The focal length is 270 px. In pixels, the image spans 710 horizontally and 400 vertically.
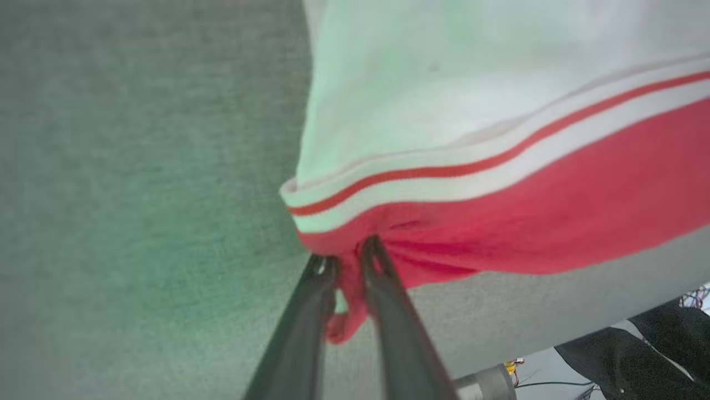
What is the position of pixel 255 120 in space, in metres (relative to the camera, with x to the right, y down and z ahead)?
(-0.026, -0.025, 0.072)

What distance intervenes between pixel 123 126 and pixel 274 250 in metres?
0.053

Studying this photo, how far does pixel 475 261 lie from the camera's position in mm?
117

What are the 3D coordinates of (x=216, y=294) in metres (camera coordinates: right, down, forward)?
(-0.049, 0.029, 0.095)

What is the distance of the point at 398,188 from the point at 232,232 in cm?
5.5

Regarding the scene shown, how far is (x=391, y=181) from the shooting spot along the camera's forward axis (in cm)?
8.7

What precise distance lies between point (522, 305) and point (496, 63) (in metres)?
0.157

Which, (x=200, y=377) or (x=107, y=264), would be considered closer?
(x=107, y=264)

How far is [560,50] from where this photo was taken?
0.266 ft

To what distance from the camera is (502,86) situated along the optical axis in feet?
0.276

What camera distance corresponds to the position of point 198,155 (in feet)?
0.239

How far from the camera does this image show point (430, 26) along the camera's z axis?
69 millimetres

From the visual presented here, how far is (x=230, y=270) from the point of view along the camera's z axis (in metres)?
0.092

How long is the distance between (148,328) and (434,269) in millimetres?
113

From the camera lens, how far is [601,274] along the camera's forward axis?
0.179m

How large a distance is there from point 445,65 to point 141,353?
0.146m

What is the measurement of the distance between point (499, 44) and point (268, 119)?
0.069 metres

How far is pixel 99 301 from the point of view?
86mm

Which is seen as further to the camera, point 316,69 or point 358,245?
point 358,245

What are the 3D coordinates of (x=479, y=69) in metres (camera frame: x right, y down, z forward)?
(0.037, -0.043, 0.079)

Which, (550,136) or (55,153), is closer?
(55,153)
